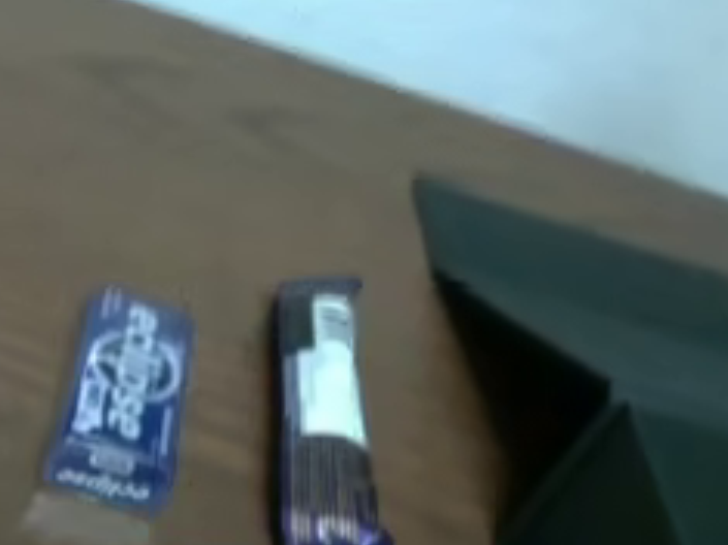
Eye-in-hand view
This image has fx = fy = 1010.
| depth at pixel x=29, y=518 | 29.0 cm |
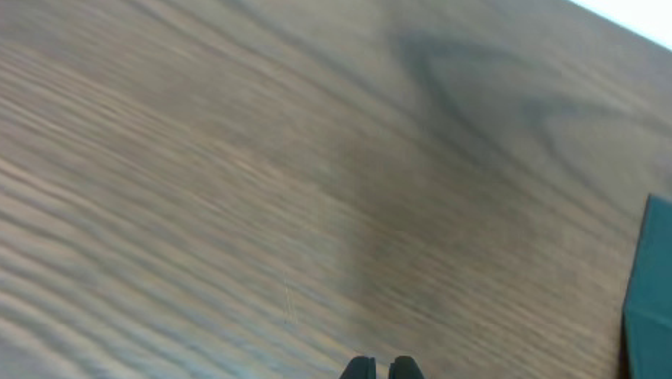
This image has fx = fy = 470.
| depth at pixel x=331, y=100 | 29.0 cm |
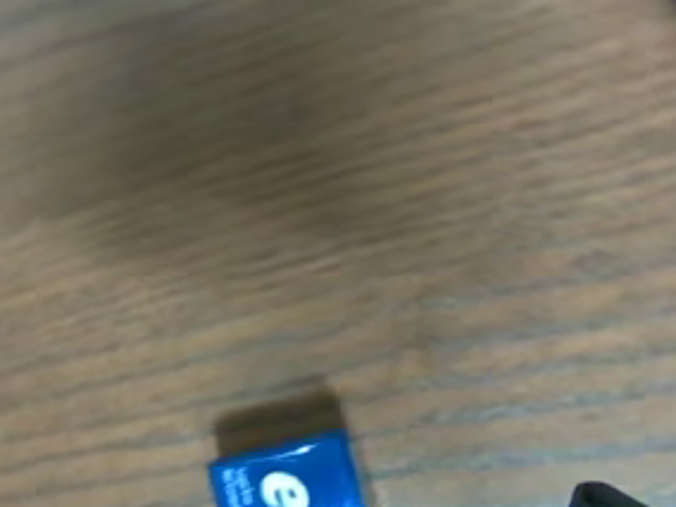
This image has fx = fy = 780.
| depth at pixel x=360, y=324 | 22.6 cm |
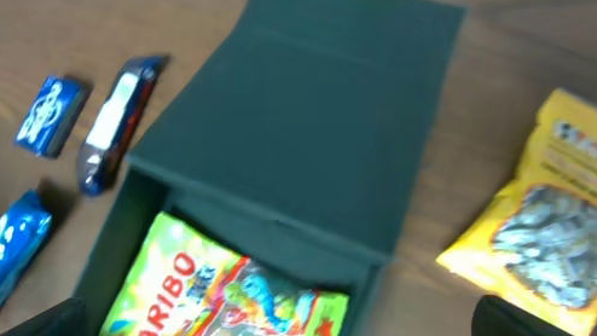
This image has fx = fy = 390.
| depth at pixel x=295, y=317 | 29.8 cm |
